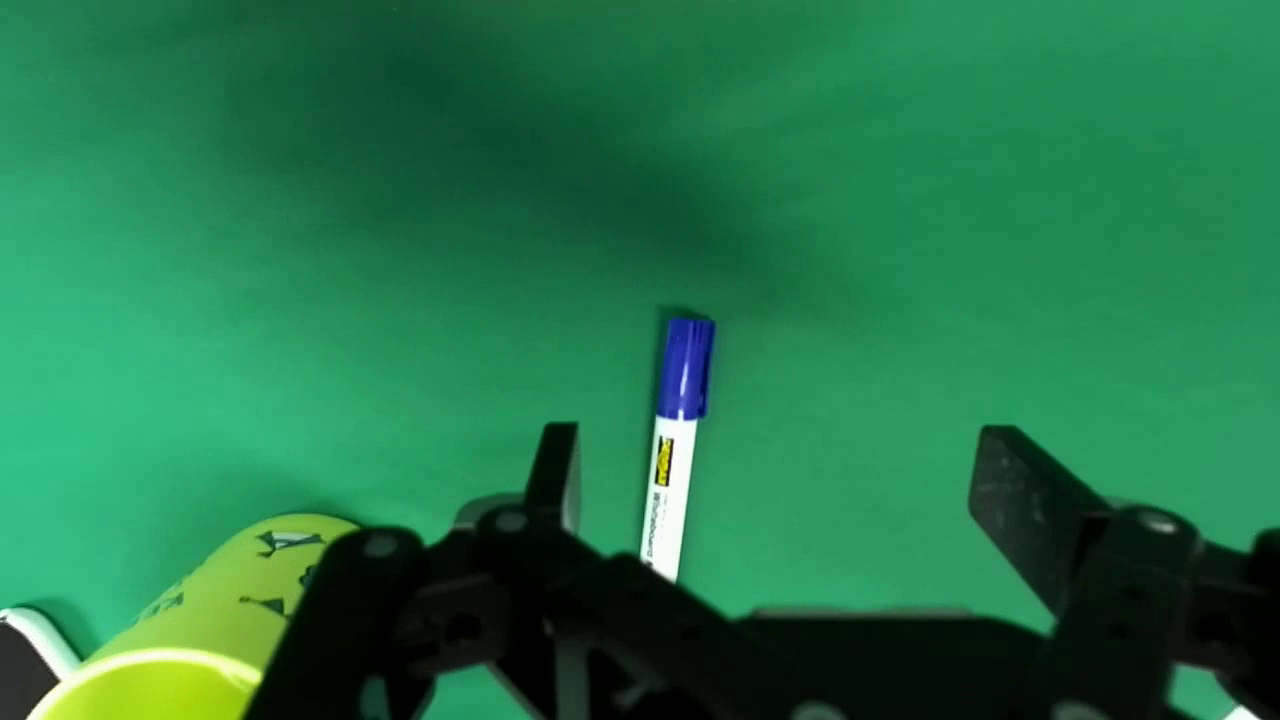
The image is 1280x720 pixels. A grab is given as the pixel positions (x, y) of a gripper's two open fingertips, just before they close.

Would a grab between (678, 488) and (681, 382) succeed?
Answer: No

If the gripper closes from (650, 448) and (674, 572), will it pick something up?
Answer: No

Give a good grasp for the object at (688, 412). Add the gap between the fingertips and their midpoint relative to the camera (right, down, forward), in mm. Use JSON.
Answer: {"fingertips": [[625, 432], [733, 440]], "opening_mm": 43, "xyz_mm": [14, 29, 286]}

